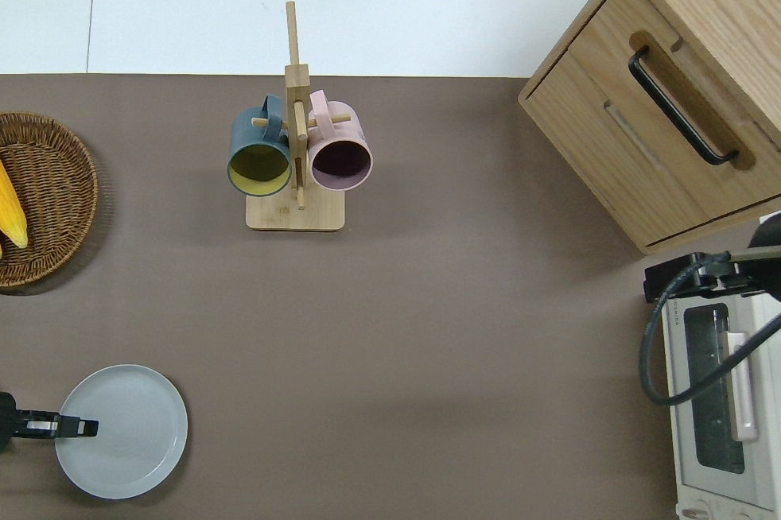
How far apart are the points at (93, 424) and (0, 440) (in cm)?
13.2
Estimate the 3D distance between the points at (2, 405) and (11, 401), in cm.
1.4
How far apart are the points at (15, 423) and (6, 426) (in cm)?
1.0
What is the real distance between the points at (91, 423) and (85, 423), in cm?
0.9
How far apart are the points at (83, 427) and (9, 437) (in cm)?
10.8
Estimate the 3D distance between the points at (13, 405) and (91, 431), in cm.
12.3
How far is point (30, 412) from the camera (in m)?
0.698
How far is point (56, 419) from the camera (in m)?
0.681
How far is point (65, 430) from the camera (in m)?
0.697
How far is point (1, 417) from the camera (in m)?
0.652
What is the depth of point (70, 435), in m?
0.712
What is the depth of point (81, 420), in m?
0.762
